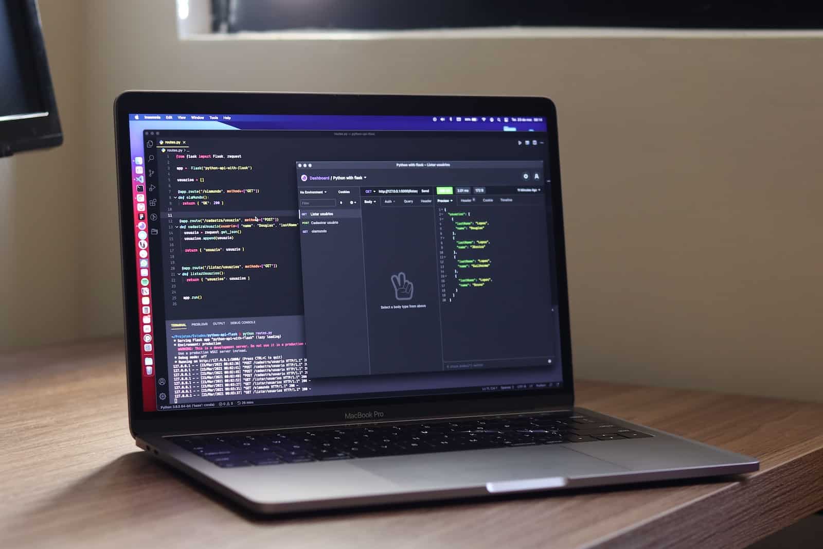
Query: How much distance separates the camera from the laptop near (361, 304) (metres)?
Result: 0.861 m.
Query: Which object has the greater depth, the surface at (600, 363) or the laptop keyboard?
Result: The surface at (600, 363).
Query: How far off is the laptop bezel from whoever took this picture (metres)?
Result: 0.844 m.
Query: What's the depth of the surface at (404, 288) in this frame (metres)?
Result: 0.870 m.
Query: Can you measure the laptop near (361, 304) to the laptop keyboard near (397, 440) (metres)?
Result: 0.102 m.
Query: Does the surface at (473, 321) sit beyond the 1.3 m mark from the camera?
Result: No.
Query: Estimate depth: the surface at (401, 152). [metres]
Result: 0.883 m.
